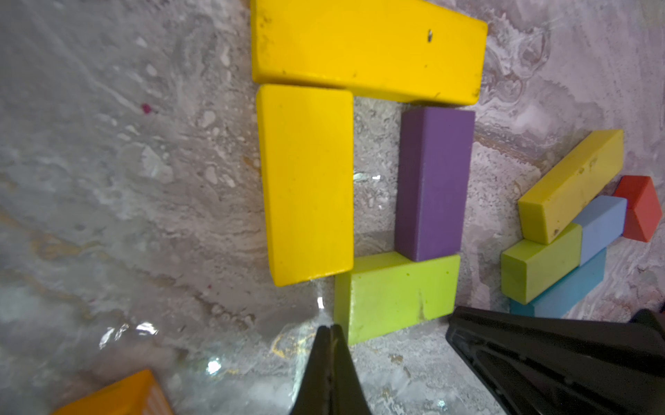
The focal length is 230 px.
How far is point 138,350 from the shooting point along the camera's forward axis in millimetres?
79

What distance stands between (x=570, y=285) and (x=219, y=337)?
0.22 meters

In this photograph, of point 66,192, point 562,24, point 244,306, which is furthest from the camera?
point 562,24

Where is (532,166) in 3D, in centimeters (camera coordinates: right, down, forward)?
(12.8, -2.2, 14.7)

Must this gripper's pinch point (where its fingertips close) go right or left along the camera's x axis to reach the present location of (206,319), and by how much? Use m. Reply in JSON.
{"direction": "left", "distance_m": 0.046}

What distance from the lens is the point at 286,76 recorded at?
6.9cm

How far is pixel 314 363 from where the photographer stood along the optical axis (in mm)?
73

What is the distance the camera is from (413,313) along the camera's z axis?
106 millimetres

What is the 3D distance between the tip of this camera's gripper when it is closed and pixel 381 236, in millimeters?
46

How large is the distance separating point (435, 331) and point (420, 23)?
0.479 ft

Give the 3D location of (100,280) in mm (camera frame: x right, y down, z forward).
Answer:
(-71, 22, 72)

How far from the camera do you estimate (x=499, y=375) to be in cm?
11.0

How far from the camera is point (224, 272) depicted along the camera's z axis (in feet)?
0.28

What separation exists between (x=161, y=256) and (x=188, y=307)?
2.0cm

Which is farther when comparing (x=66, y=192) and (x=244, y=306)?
(x=244, y=306)

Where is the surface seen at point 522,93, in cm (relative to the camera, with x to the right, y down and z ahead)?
(10.8, -5.8, 13.1)

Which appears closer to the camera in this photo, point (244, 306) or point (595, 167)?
point (244, 306)

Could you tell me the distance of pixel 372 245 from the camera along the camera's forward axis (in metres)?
0.11

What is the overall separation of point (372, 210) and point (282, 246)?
4.7 centimetres

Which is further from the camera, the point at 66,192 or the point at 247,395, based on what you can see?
the point at 247,395

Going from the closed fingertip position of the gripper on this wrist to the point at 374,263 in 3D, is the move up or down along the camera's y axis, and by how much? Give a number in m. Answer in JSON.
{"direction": "up", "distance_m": 0.027}

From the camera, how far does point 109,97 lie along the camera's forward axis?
65 millimetres

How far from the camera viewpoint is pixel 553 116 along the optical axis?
0.15 m

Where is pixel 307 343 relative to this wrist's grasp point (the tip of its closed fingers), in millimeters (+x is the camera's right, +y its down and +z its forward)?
(-10, 8, 10)

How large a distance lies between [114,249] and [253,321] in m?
0.05

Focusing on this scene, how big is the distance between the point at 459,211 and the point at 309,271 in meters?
0.07

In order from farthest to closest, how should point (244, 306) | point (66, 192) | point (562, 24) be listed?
point (562, 24) > point (244, 306) > point (66, 192)
